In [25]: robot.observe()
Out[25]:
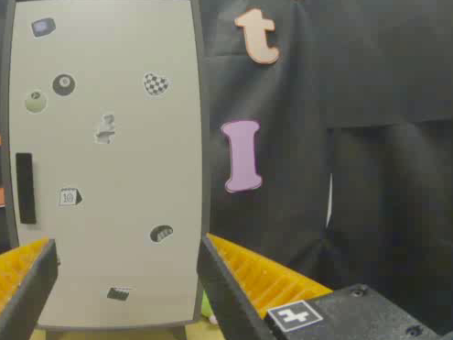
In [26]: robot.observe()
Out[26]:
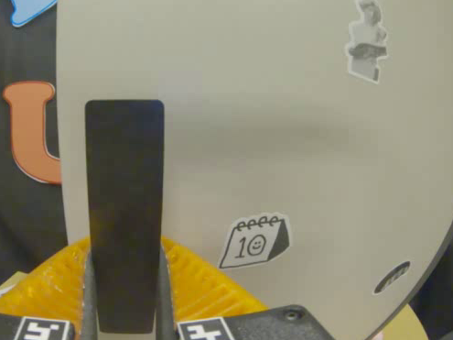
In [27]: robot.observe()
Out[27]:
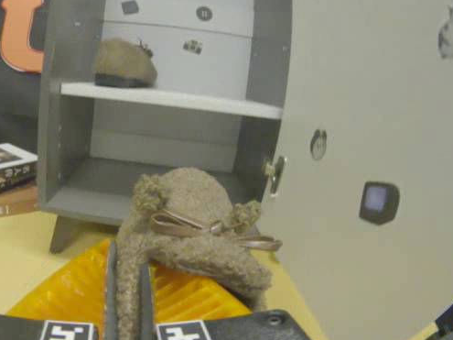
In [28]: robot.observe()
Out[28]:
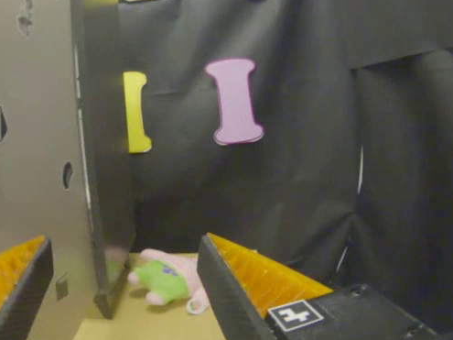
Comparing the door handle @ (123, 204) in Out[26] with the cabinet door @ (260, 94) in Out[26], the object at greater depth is the cabinet door.
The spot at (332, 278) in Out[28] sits 43 inches from the camera.
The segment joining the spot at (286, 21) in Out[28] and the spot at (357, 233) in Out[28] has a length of 34 inches.
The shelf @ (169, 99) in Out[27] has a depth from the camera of 16 inches.
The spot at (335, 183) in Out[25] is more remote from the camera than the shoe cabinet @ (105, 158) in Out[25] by 29 inches.
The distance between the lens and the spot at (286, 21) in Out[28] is 36 inches.
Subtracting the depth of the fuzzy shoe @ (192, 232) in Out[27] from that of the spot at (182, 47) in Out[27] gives 19 inches.
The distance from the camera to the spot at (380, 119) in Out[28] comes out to 34 inches.
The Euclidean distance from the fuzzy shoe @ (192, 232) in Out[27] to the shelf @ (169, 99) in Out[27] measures 12 inches.
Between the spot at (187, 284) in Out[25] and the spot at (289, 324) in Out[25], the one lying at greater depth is the spot at (187, 284) in Out[25].
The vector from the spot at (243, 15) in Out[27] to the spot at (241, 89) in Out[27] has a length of 8 inches.
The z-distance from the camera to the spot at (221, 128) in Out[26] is 6 inches.
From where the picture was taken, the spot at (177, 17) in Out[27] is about 23 inches away.
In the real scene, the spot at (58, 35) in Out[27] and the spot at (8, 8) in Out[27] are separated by 26 inches, point to point.
